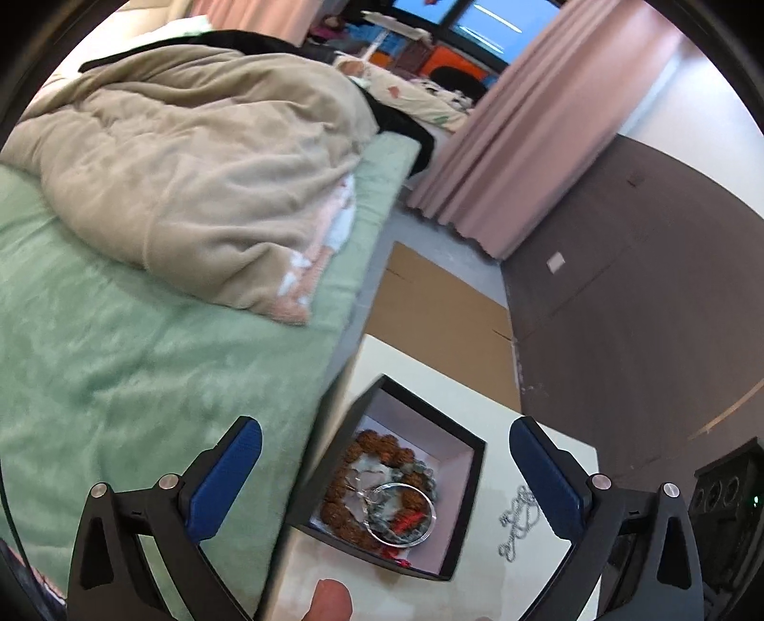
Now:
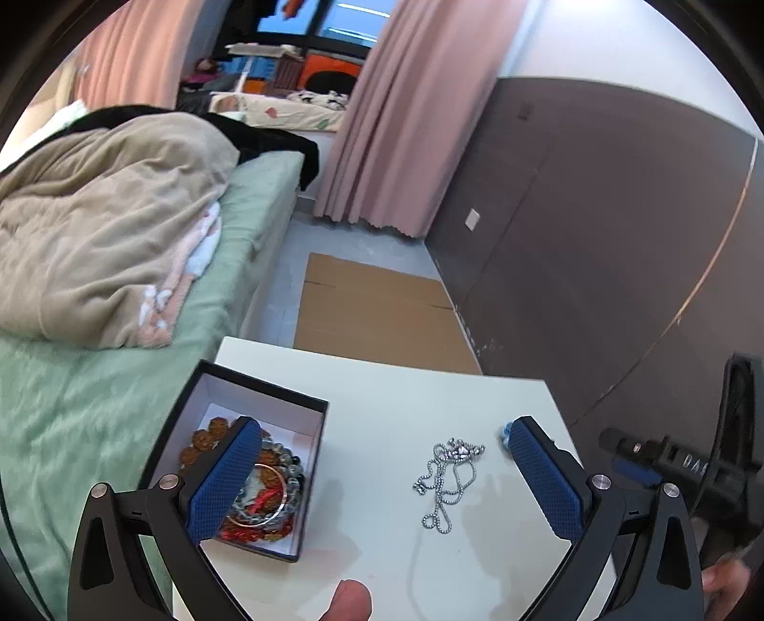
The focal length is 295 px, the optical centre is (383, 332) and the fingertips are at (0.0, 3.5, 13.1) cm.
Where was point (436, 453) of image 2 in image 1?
[519, 493]
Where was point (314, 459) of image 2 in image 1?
[469, 493]
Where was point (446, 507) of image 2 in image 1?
[516, 539]
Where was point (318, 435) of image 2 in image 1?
[476, 472]
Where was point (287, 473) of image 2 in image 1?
[431, 497]
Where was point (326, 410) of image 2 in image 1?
[483, 449]
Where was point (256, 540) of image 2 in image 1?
[394, 557]
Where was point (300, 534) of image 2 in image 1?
[456, 559]
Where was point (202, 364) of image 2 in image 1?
[384, 380]
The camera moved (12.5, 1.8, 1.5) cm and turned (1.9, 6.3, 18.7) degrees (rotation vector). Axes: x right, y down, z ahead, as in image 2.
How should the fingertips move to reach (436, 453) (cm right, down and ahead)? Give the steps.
In image 1: (519, 493)
Lens distortion: too large to triangulate
Estimated depth ≈ 27.3 cm
Right of the camera ≈ 5.3 cm
Down from the camera ≈ 12.0 cm
From the fingertips = (right, down, depth) - fingertips = (5.3, 12.0, 27.3) - (0.0, 3.5, 13.1) = (5.3, 8.5, 14.2) cm
Would closing now pinch that exact spot? no
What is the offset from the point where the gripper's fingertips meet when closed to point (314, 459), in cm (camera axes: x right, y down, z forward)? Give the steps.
In image 1: (469, 493)
Lens distortion: too large to triangulate
Estimated depth ≈ 17.6 cm
Right of the camera ≈ -4.5 cm
Down from the camera ≈ 8.3 cm
From the fingertips = (right, down, depth) - fingertips = (-4.5, 8.3, 17.6) - (0.0, 3.5, 13.1) = (-4.5, 4.8, 4.5) cm
Would closing now pinch that exact spot? no
